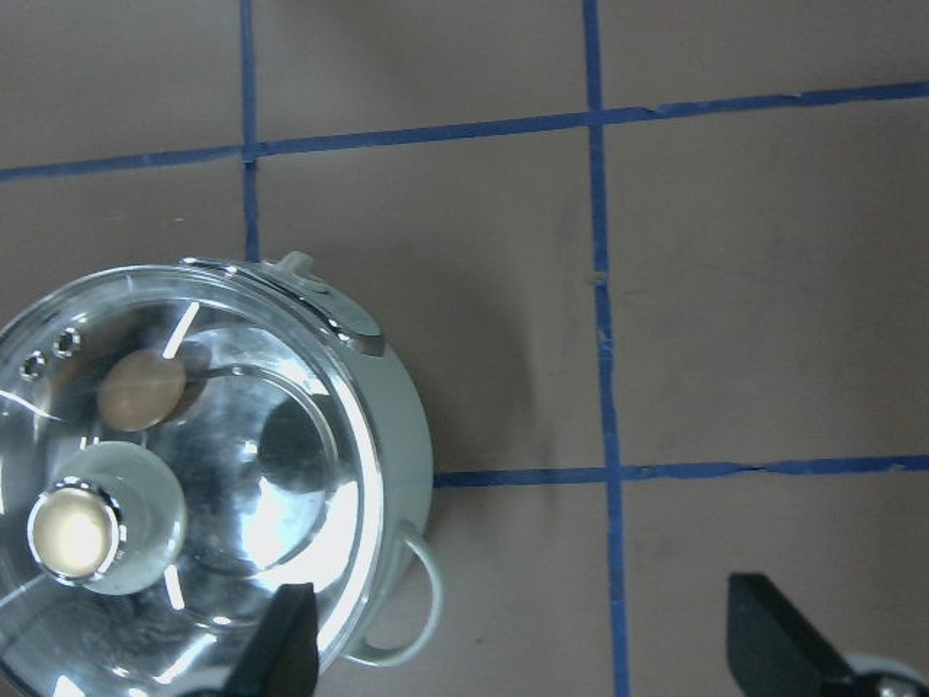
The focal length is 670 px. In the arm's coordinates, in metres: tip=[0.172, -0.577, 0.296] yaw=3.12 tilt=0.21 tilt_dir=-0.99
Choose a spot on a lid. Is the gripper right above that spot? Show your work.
Lid: at (192, 471)
Going straight down, the gripper lands at: (540, 468)
Gap right in the picture ≈ -0.218 m
Gap up in the picture ≈ 0.005 m
Picture right, in the arm's axes = (cos(yaw), sin(yaw)) = (cos(3.12), sin(3.12)) = (-1.000, 0.022)
Picture up, in the arm's axes = (-sin(yaw), cos(yaw)) = (-0.022, -1.000)
Move = gap right · picture right + gap up · picture up = -0.218 · (-1.000, 0.022) + 0.005 · (-0.022, -1.000) = (0.218, -0.010) m
New position = tip + move = (0.172, -0.577) + (0.218, -0.010) = (0.390, -0.587) m
Length of the move = √(0.218² + (-0.010)²) = 0.218 m
Lined up (within 0.02 m)? 0.218 ≥ 0.02, so no
